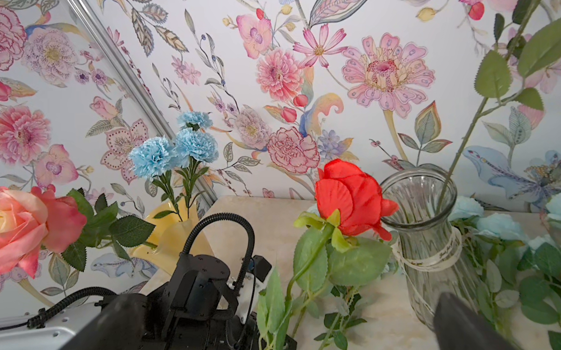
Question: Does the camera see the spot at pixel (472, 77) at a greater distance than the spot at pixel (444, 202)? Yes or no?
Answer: Yes.

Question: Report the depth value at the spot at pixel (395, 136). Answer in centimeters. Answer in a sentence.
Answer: Looking through the camera, the spot at pixel (395, 136) is about 57.0 centimetres away.

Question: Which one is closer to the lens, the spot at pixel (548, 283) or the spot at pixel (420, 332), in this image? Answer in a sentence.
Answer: Measured from the camera, the closer of the spot at pixel (548, 283) and the spot at pixel (420, 332) is the spot at pixel (548, 283).

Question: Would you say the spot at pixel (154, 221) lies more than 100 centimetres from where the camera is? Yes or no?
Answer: No.

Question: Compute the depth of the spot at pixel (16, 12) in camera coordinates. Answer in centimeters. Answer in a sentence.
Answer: Looking through the camera, the spot at pixel (16, 12) is about 71.3 centimetres away.

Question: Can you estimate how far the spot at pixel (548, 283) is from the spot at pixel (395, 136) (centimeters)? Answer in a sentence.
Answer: Taking depth into account, the spot at pixel (395, 136) and the spot at pixel (548, 283) are 29.0 centimetres apart.

